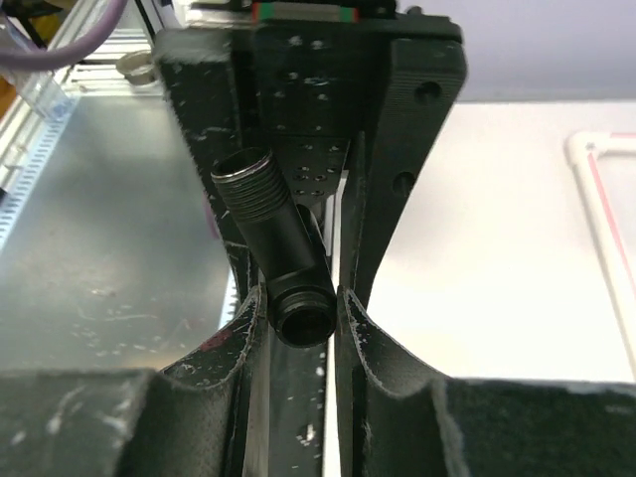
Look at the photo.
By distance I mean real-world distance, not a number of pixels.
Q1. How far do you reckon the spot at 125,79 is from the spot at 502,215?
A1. 68.5 cm.

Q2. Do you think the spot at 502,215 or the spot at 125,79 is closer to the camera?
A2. The spot at 502,215.

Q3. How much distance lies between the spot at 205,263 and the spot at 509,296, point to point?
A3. 38.2 cm.

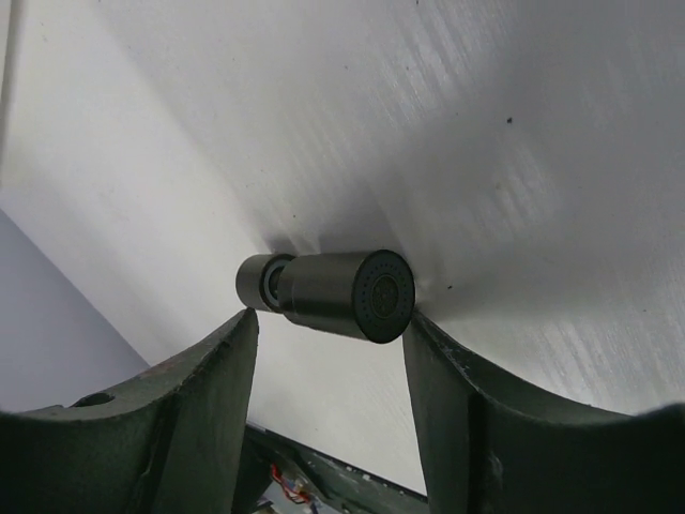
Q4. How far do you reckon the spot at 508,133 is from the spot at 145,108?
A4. 14.2 cm.

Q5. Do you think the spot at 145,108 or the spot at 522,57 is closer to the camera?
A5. The spot at 522,57.

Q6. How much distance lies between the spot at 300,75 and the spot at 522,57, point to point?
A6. 5.6 cm.

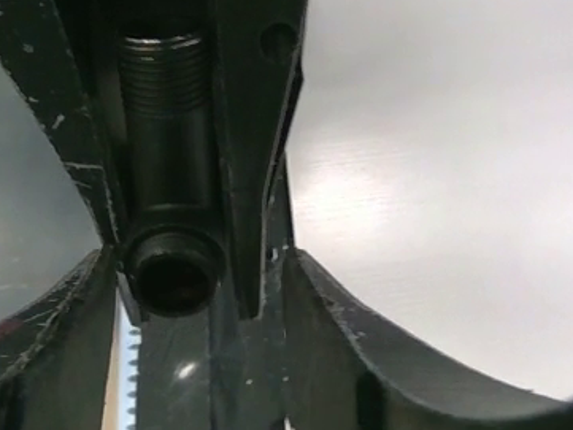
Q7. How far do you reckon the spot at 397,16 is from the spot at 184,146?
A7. 42.9 cm.

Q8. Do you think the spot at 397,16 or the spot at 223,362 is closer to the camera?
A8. The spot at 223,362.

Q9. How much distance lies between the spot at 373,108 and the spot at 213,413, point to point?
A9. 25.6 cm.

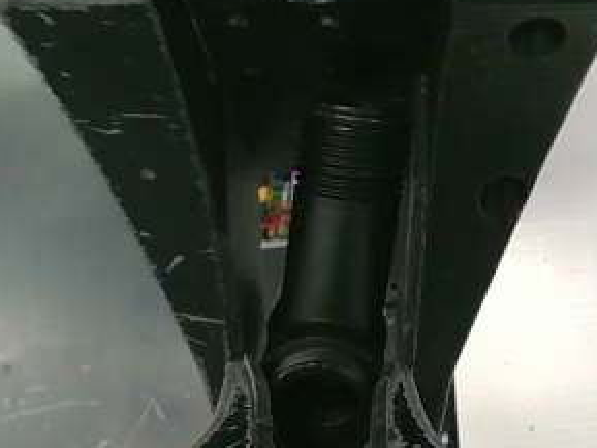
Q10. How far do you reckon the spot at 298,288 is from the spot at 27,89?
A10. 54.3 cm.

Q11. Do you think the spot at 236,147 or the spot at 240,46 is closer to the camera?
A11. The spot at 240,46.

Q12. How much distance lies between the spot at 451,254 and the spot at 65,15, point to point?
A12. 7.2 cm.

